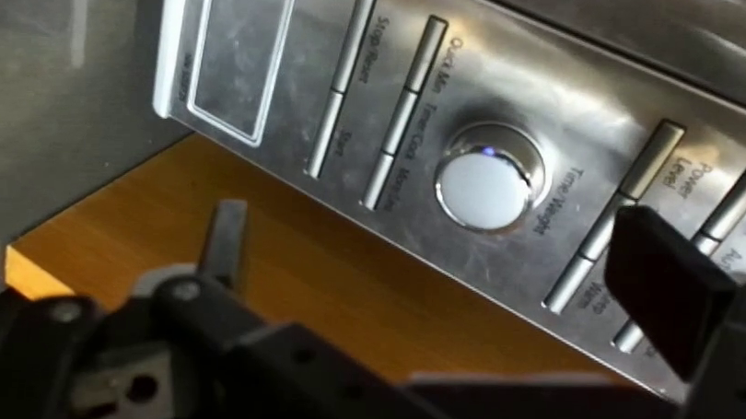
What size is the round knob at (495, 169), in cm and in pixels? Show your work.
Physical size: about 3.0 cm
Edge pixels: (449, 216), (528, 137)
Size in the image = sqrt((528 - 449)^2 + (216 - 137)^2) = 112 px
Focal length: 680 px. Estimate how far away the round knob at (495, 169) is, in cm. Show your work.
Distance from the camera = focal length * physical size / size in the image = 680 * 3.0 / 112 = 18.2 cm
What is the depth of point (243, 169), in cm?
31.2
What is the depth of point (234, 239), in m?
0.136
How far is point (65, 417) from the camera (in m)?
0.087
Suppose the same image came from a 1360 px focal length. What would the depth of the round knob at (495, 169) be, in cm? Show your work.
Distance from the camera = focal length * physical size / size in the image = 1360 * 3.0 / 112 = 36.4 cm
